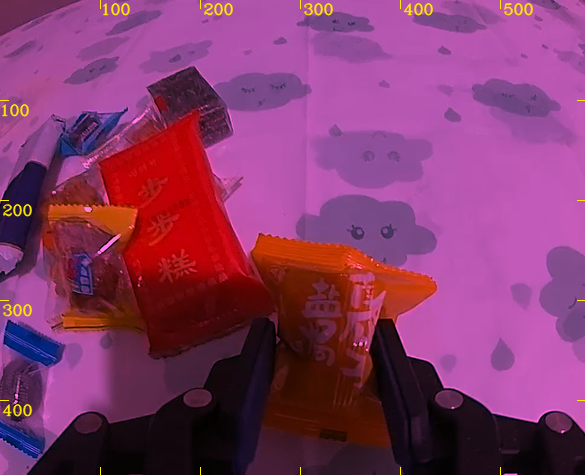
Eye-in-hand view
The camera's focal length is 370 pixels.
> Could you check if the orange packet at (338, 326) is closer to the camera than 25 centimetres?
Yes
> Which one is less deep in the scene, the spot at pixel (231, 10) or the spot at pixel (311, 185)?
The spot at pixel (311, 185)
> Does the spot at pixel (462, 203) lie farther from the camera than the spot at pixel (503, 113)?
No
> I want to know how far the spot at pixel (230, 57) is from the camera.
26.9 centimetres
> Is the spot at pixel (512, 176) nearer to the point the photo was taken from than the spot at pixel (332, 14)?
Yes
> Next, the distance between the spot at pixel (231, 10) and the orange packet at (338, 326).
34.3 centimetres
